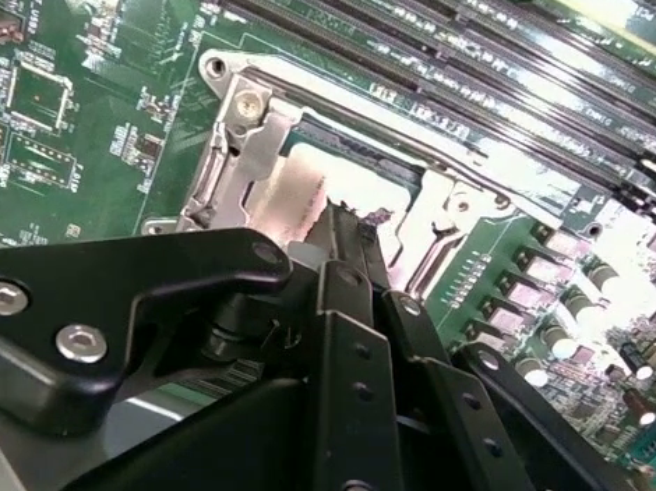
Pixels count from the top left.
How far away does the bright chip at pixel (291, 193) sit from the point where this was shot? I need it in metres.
0.165 m

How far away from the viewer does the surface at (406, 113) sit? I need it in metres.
0.161 m

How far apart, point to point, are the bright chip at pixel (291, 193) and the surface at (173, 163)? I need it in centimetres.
3.7 cm

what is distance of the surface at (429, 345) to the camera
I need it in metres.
0.113 m

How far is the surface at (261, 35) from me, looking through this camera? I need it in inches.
6.0 in

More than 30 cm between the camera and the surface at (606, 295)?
no

